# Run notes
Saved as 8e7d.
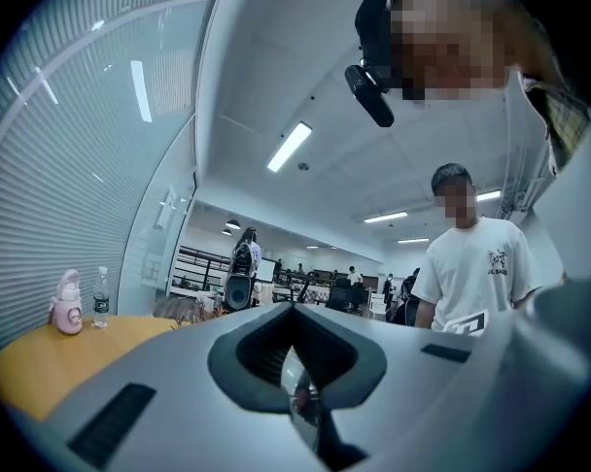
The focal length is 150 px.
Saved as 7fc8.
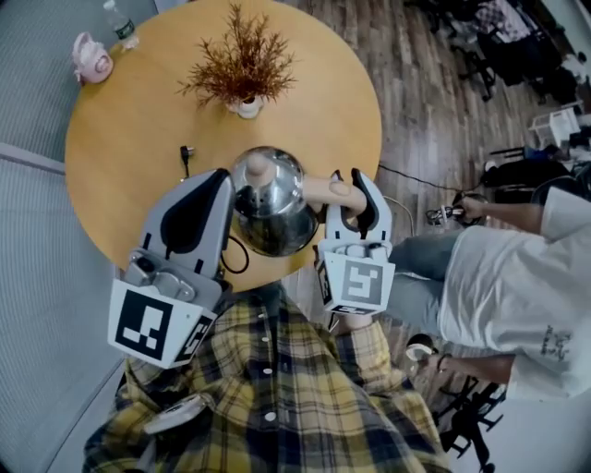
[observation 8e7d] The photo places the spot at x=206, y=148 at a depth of 2.04 m.
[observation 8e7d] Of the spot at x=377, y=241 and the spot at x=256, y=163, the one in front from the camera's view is the spot at x=256, y=163.
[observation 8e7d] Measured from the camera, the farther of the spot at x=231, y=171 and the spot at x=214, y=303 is the spot at x=231, y=171.
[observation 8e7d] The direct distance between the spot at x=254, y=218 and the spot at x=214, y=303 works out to 2.17 m.
